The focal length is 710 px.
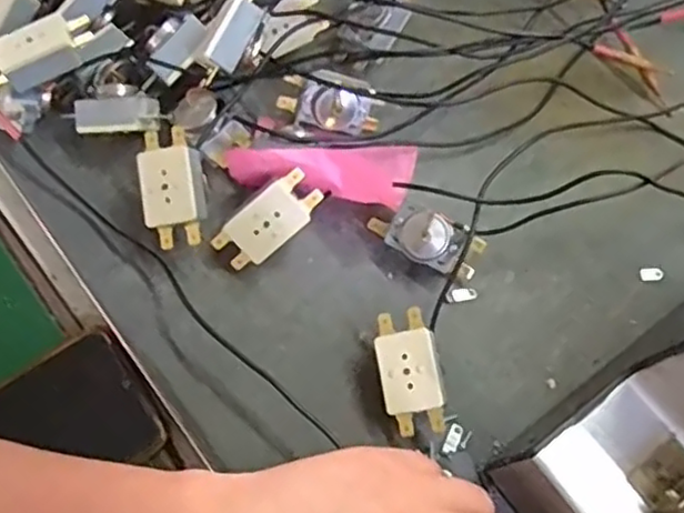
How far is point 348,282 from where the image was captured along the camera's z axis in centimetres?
38.5

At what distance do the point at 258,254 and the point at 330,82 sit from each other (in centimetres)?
10.1

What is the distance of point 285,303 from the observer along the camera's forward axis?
0.379 m

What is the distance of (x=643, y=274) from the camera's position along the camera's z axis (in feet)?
1.298

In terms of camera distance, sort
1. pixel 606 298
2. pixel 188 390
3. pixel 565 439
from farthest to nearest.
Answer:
pixel 606 298, pixel 188 390, pixel 565 439

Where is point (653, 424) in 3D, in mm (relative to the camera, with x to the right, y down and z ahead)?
(123, 67, 287)

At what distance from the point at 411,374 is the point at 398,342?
0.054ft

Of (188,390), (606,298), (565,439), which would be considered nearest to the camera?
(565,439)

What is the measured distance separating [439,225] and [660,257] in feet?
0.425

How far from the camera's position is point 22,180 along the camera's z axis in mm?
397

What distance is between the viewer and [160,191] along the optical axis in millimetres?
353

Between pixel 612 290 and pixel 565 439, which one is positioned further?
pixel 612 290

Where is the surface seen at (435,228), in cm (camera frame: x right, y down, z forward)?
(4.8, -1.5, 36.9)

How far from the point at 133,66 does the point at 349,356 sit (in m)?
0.203

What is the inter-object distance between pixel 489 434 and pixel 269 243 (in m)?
0.147

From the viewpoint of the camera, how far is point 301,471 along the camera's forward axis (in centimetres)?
28.8

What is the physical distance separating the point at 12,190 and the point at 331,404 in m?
0.232

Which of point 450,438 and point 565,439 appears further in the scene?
point 450,438

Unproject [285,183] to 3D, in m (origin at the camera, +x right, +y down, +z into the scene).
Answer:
(-0.029, -0.037, 0.361)

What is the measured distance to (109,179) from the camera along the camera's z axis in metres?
0.399

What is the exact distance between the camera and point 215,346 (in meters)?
0.367

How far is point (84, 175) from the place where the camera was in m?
0.398
